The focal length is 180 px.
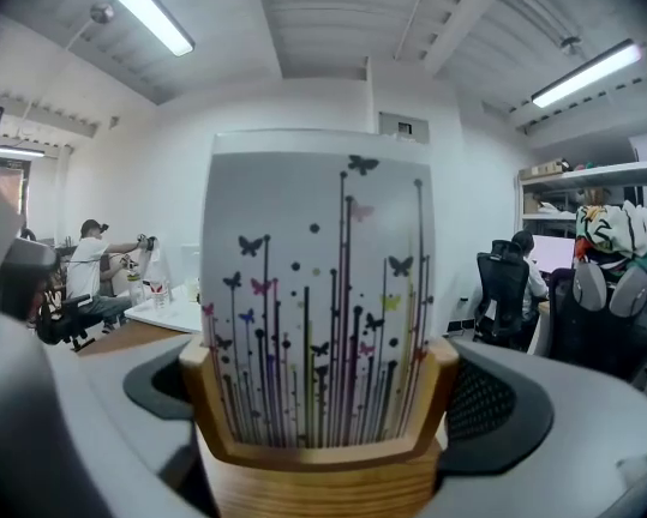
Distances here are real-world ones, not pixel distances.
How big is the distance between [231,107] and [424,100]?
1982 millimetres

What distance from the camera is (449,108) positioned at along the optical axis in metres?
1.299

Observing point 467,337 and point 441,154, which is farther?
point 467,337

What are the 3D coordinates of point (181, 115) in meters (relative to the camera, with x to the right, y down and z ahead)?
(-1.657, -1.675, 1.435)

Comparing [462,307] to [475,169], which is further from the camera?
[462,307]

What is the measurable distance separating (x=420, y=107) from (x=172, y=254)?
3.018 m

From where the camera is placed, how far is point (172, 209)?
161.0cm

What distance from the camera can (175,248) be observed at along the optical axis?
5.515 feet

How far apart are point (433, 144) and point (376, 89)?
748mm

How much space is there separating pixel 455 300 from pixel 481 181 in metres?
1.292

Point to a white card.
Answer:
(316, 297)

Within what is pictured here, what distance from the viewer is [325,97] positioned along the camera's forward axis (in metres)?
1.452

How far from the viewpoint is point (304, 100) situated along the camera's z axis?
4.775 feet

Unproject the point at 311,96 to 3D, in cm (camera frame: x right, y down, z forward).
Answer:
(-11.6, -163.9, 145.0)

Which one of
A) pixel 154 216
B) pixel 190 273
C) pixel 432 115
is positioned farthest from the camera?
pixel 154 216

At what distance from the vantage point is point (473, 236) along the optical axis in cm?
154.7

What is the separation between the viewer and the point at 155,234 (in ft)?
5.395

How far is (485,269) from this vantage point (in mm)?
1278
